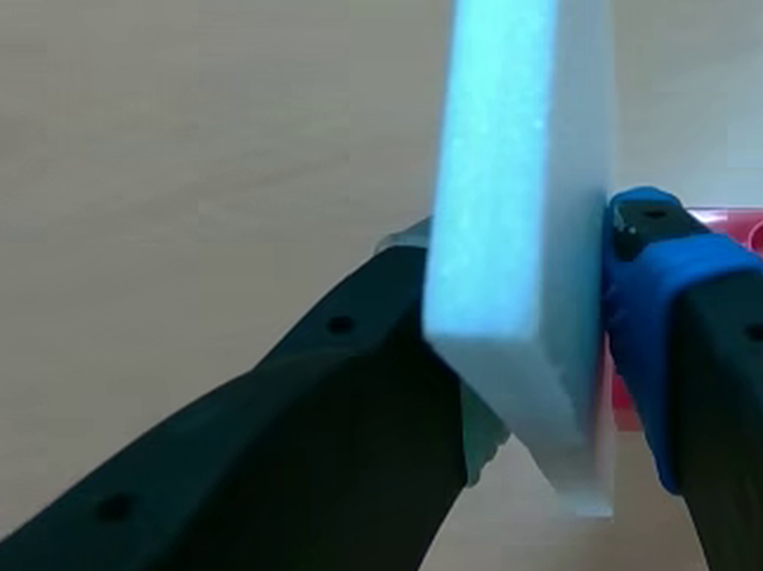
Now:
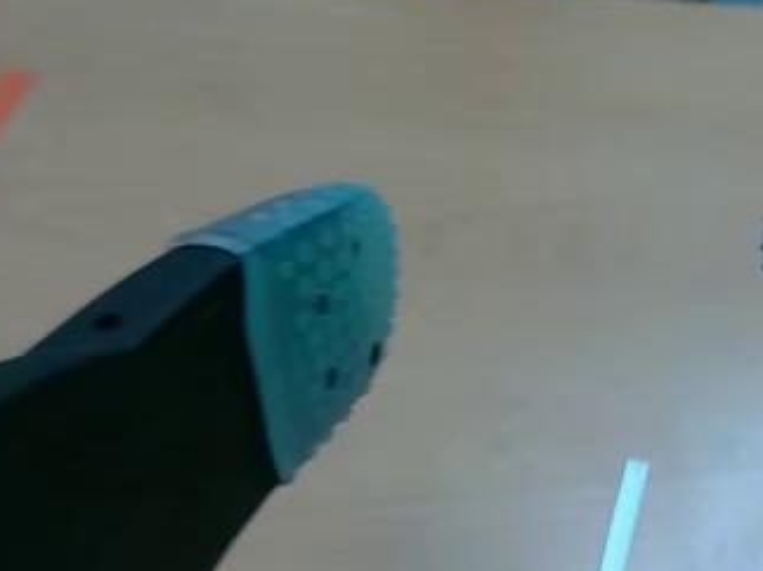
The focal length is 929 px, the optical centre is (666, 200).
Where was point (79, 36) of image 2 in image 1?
out of view
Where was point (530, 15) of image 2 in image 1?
out of view
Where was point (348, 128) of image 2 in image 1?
out of view
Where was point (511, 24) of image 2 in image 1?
out of view
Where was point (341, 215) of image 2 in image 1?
moved
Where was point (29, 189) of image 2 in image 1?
out of view
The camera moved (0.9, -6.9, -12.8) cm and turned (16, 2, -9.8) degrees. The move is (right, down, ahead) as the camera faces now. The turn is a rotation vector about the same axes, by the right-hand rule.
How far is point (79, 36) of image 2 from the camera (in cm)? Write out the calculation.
Match in image 1: out of view, so can't triangulate
Depth by eye ≈ 49.3 cm
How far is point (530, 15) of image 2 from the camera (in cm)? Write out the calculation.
Match in image 1: out of view, so can't triangulate
Depth by eye ≈ 53.4 cm
